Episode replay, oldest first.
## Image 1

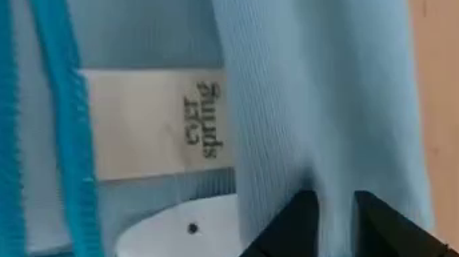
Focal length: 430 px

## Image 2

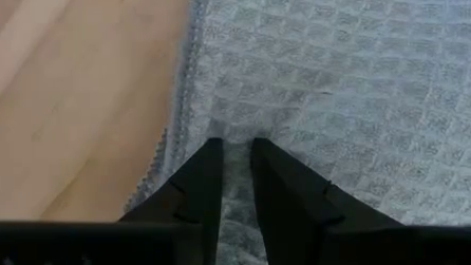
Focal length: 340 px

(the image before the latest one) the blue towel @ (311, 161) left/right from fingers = left: 0.006 metres
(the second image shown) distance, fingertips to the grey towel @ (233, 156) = 0.003 metres
